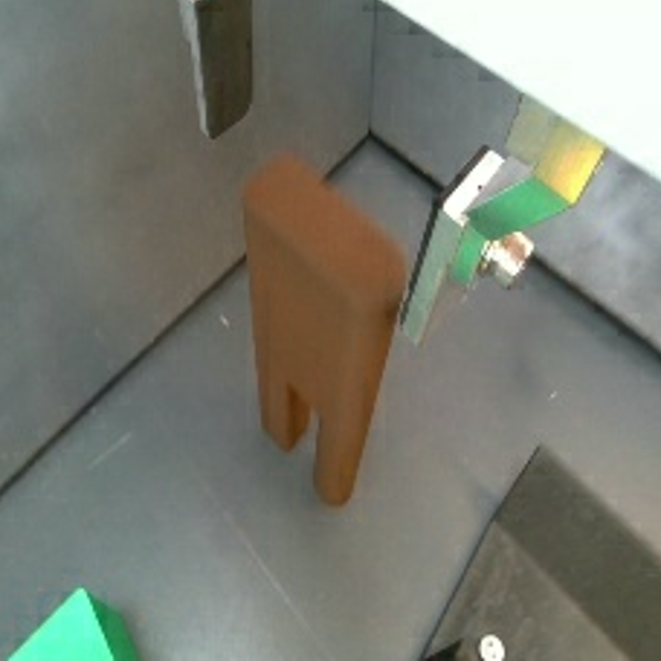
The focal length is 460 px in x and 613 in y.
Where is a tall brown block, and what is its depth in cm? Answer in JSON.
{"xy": [329, 282], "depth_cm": 14.7}
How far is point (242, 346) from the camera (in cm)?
31.0
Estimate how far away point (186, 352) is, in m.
0.309
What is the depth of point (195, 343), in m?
0.312
